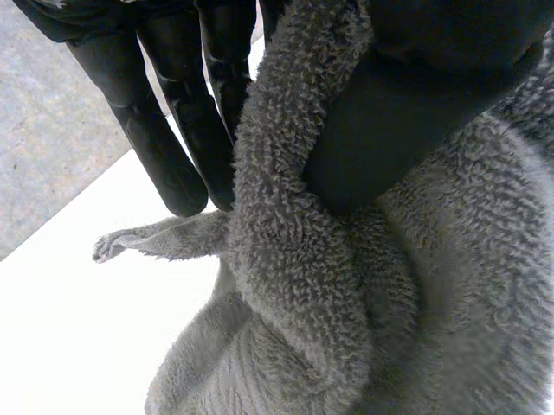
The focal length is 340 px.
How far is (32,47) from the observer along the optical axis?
54.7 centimetres

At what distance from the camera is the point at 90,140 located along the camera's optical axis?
2.052 feet

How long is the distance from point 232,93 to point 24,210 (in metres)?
0.620

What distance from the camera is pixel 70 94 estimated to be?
0.591 m

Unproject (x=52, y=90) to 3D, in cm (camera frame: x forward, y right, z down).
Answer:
(57.4, -38.5, -20.5)

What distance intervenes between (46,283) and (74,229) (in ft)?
0.355

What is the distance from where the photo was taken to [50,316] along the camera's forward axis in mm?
346

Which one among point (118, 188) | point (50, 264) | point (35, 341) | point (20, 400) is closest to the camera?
point (20, 400)

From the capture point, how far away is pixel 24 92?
55.3 centimetres

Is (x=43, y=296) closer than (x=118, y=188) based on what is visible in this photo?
Yes

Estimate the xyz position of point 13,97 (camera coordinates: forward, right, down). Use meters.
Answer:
(0.546, -0.428, -0.184)

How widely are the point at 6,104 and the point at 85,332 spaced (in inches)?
18.07

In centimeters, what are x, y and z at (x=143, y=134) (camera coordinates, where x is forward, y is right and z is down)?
(11.9, -4.7, -2.7)

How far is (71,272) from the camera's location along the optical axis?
394 millimetres

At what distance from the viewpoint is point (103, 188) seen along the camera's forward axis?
1.869 feet

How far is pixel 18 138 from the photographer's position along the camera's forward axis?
56.1cm

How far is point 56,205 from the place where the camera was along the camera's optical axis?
2.013 ft

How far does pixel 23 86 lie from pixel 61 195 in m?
0.190

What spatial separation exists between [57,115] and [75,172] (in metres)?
0.103

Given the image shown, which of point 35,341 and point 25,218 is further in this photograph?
point 25,218

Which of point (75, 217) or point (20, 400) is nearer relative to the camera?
point (20, 400)

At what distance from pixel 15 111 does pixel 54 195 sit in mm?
150

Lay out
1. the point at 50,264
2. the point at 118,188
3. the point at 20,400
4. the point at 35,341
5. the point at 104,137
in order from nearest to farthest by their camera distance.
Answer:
the point at 20,400 → the point at 35,341 → the point at 50,264 → the point at 118,188 → the point at 104,137
